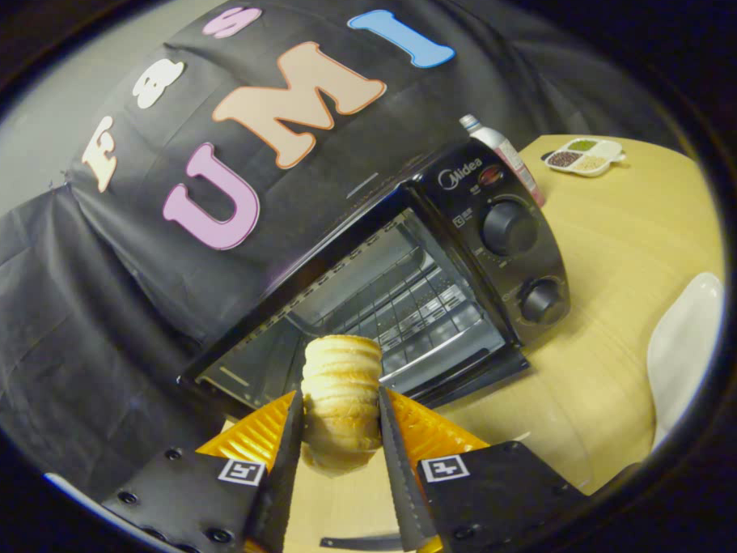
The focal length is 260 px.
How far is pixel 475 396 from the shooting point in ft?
0.712

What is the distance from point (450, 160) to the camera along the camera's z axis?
13.0cm

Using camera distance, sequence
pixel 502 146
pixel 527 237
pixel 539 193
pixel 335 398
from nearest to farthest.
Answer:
pixel 335 398 < pixel 527 237 < pixel 502 146 < pixel 539 193

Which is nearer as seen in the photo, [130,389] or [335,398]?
[335,398]

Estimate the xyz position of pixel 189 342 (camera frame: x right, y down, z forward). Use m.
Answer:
(-0.647, 0.272, 0.778)

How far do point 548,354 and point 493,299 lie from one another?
0.346ft

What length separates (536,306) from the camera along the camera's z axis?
0.560 ft

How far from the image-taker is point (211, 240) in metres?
0.680

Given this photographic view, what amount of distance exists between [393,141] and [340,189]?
193 millimetres

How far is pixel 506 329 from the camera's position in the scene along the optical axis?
196mm

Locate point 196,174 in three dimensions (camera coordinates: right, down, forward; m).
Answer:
(-0.474, -0.342, 0.580)

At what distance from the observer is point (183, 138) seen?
51.8 centimetres

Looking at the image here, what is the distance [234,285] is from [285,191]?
1.233 ft

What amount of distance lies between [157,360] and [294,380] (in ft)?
2.380

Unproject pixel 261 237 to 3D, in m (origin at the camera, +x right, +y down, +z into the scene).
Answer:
(-0.291, -0.126, 0.682)

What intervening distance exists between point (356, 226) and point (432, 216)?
44 millimetres

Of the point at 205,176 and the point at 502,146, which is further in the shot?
the point at 205,176

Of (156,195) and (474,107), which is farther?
(156,195)

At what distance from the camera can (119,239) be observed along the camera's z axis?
65.1 centimetres

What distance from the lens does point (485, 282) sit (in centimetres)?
17.0

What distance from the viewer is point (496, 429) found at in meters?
0.172

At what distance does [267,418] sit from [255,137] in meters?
0.694

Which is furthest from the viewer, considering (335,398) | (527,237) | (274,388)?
(274,388)
